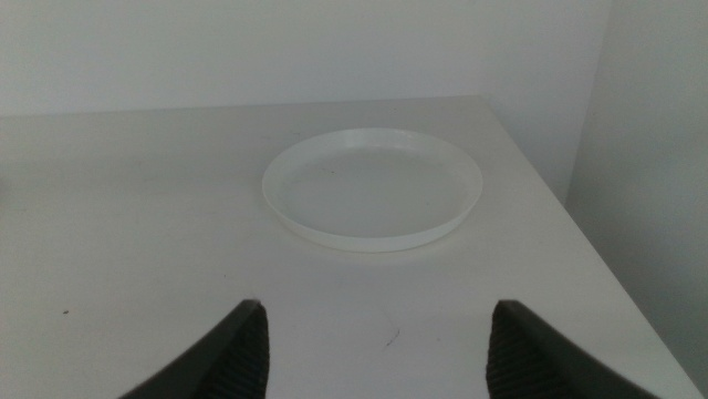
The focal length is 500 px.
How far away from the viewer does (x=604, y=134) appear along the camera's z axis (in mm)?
597

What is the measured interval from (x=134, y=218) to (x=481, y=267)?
11.14 inches

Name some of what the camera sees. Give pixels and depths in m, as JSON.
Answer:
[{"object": "white bowl", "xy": [374, 186], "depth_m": 0.444}]

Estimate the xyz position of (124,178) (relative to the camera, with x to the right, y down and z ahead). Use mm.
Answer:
(-212, -22, 479)

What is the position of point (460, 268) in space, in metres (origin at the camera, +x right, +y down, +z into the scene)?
(0.080, 0.047, 0.350)

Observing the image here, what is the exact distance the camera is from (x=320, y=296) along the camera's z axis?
332mm

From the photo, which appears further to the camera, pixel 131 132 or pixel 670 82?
pixel 131 132

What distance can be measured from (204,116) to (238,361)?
0.546 meters

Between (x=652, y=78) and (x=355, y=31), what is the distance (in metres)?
0.315

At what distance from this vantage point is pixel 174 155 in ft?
1.695

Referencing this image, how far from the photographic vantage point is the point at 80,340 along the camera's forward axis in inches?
12.11

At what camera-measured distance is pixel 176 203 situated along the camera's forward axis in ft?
1.438

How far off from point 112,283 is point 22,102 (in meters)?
0.385

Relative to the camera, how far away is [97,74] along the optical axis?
593 millimetres

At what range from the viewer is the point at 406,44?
23.24 inches

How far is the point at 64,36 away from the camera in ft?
1.861

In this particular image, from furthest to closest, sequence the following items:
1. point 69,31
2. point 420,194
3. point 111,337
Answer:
point 69,31 → point 420,194 → point 111,337

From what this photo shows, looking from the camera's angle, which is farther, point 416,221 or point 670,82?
point 670,82
